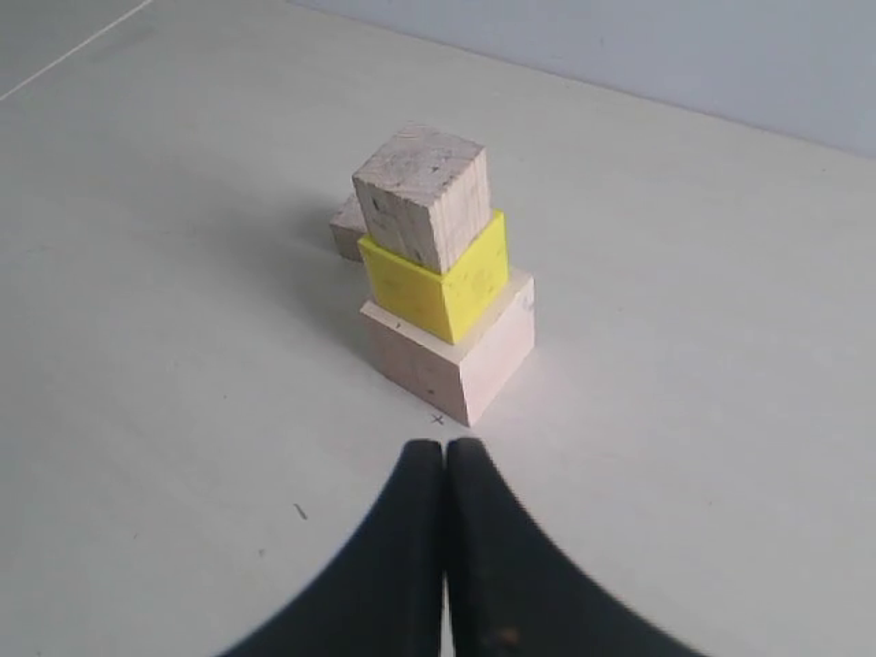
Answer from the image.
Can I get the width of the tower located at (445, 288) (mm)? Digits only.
96
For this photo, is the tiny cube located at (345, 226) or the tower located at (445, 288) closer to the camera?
tower
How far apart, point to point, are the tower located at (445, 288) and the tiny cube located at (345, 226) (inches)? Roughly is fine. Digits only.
8
